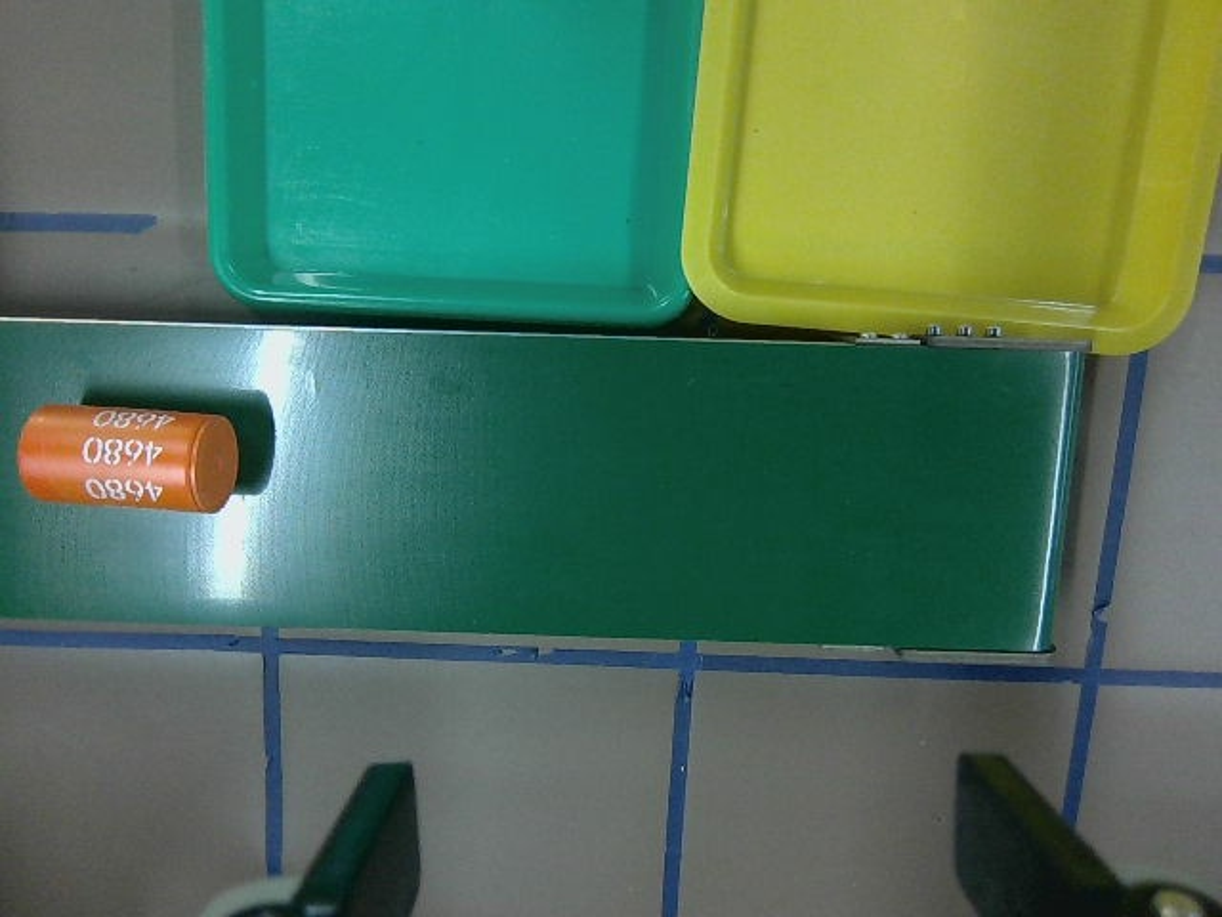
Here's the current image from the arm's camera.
Question: Any idea how wide the plain orange cylinder @ (96, 457) is, in cm?
Answer: around 4.5 centimeters

